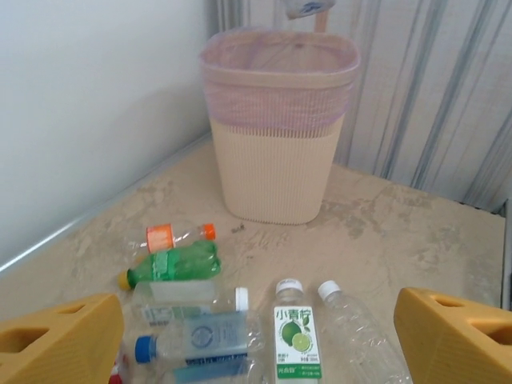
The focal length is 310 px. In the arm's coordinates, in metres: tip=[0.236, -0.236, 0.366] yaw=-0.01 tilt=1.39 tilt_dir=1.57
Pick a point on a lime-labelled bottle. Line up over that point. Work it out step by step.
Lime-labelled bottle: pixel (296, 333)
Where the gripper would land: below the image
Offset right in the image: about 0.048 m
Offset up in the image: about 0.158 m
Image right, in the arm's axes = (cos(yaw), sin(yaw)) = (cos(-0.01), sin(-0.01)) = (1.000, -0.010)
Image up, in the arm's axes = (-sin(yaw), cos(yaw)) = (0.010, 1.000)
Move = offset right * image right + offset up * image up = 0.048 * (1.000, -0.010) + 0.158 * (0.010, 1.000) = (0.050, 0.158) m
Goal = tip + move = (0.236, -0.236) + (0.050, 0.158) = (0.286, -0.078) m
Length of the move = sqrt(0.050^2 + 0.158^2) = 0.166 m
Already lined up (within 0.02 m)? 0.166 >= 0.02, so no
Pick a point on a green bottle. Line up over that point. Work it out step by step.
Green bottle: pixel (172, 268)
Where the gripper would land: below the image
Offset right in the image: about -0.132 m
Offset up in the image: about 0.254 m
Image right, in the arm's axes = (cos(yaw), sin(yaw)) = (cos(-0.01), sin(-0.01)) = (1.000, -0.010)
Image up, in the arm's axes = (-sin(yaw), cos(yaw)) = (0.010, 1.000)
Move = offset right * image right + offset up * image up = -0.132 * (1.000, -0.010) + 0.254 * (0.010, 1.000) = (-0.129, 0.255) m
Goal = tip + move = (0.236, -0.236) + (-0.129, 0.255) = (0.107, 0.019) m
Length of the move = sqrt((-0.129)^2 + 0.255^2) = 0.286 m
Already lined up (within 0.02 m)? 0.286 >= 0.02, so no
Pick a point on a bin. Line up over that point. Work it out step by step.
Bin: pixel (276, 160)
Where the gripper would land: below the image
Offset right in the image: about 0.030 m
Offset up in the image: about 0.379 m
Image right, in the arm's axes = (cos(yaw), sin(yaw)) = (cos(-0.01), sin(-0.01)) = (1.000, -0.010)
Image up, in the arm's axes = (-sin(yaw), cos(yaw)) = (0.010, 1.000)
Move = offset right * image right + offset up * image up = 0.030 * (1.000, -0.010) + 0.379 * (0.010, 1.000) = (0.034, 0.379) m
Goal = tip + move = (0.236, -0.236) + (0.034, 0.379) = (0.270, 0.143) m
Length of the move = sqrt(0.034^2 + 0.379^2) = 0.381 m
Already lined up (within 0.02 m)? 0.381 >= 0.02, so no
